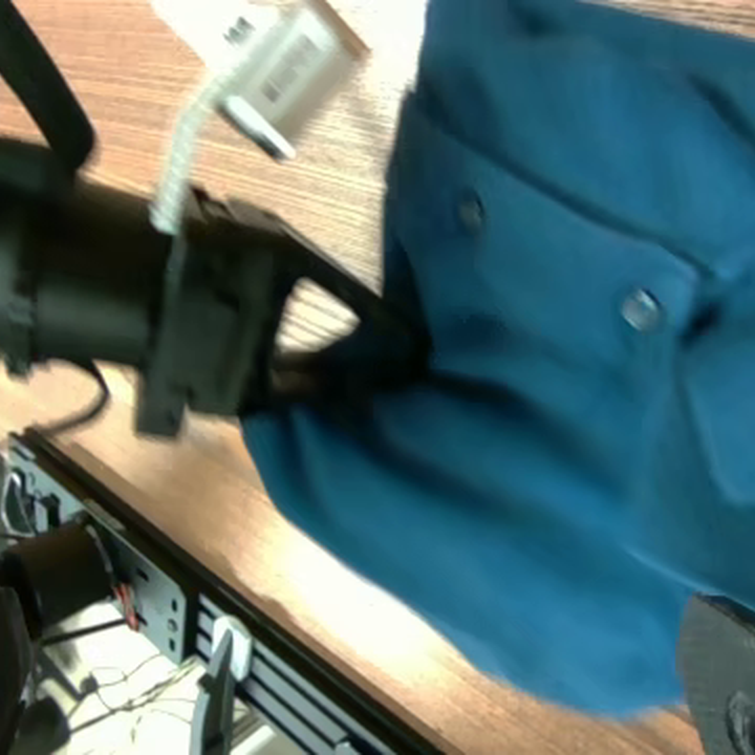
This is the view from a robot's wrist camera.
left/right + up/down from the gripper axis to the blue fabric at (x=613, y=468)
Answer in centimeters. Move the gripper 8.2 cm to the right and 5.1 cm down.
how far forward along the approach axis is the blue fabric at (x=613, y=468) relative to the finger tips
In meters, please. 0.123 m from the fingertips.
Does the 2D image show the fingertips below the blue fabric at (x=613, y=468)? Yes.
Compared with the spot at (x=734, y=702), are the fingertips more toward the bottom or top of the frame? The fingertips are closer to the top edge than the spot at (x=734, y=702).
